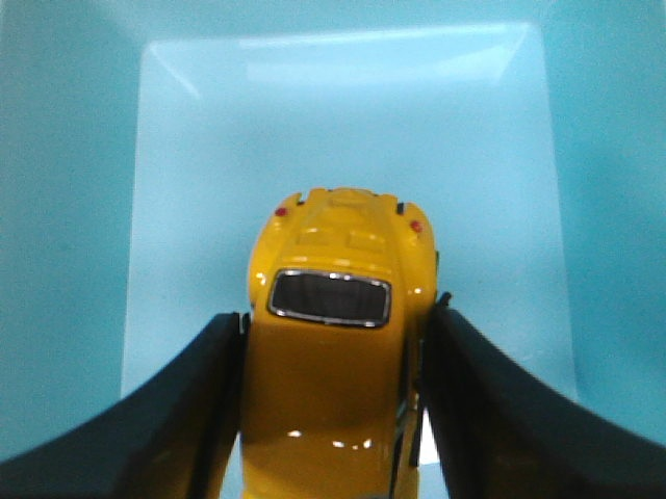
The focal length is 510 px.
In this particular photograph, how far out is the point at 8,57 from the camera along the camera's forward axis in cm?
18.9

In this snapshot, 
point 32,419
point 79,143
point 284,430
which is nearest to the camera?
point 284,430

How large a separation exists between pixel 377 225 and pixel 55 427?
0.564 feet

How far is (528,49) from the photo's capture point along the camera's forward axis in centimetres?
27.2

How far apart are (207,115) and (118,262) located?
3.59 inches

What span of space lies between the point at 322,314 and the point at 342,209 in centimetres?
2.6

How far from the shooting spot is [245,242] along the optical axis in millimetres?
268

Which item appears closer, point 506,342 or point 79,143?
point 79,143

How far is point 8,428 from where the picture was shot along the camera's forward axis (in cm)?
18.2

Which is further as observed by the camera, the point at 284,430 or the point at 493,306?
the point at 493,306

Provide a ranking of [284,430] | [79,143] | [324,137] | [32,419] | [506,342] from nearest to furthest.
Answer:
[284,430], [32,419], [79,143], [506,342], [324,137]

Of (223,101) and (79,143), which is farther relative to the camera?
(223,101)

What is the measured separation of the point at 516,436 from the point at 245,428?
59 millimetres

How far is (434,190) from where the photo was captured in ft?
0.865

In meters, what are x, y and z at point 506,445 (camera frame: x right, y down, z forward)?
(0.025, 0.032, 0.074)

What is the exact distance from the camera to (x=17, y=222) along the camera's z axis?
0.623 feet

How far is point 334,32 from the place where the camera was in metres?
0.281

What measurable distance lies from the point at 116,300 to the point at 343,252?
18.4 centimetres

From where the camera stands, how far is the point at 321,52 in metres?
0.282

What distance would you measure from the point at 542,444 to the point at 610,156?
0.174 metres

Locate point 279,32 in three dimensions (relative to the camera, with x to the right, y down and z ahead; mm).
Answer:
(-30, -106, 281)

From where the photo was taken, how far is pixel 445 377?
10.2 cm

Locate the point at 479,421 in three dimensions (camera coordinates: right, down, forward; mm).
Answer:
(24, 32, 84)
